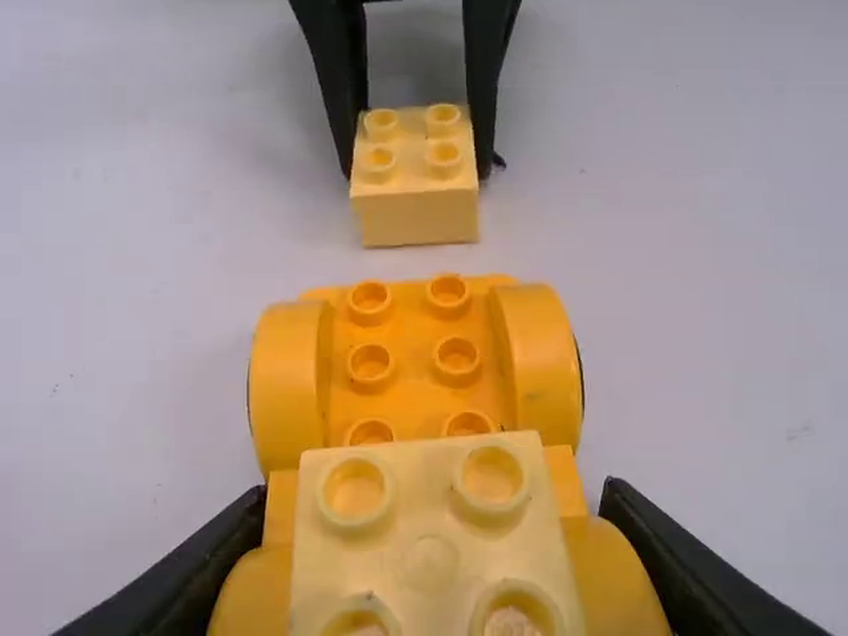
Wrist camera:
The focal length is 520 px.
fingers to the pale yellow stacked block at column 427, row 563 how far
3.5 cm

